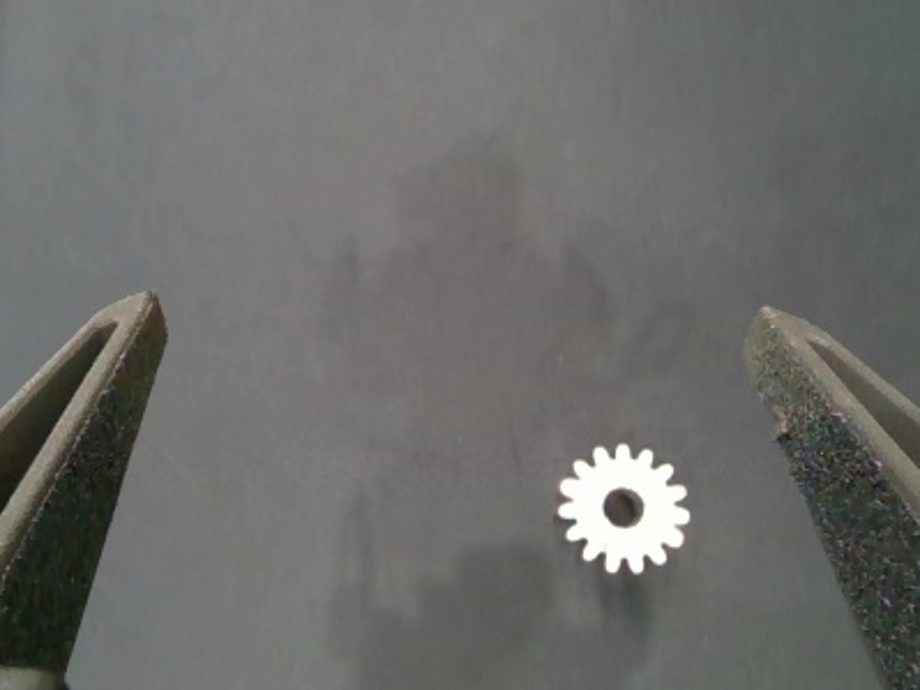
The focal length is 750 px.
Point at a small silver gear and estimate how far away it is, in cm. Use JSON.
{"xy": [628, 513], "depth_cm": 31.3}
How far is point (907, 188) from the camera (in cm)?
34.9
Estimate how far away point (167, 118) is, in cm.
40.7
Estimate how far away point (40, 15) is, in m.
0.43
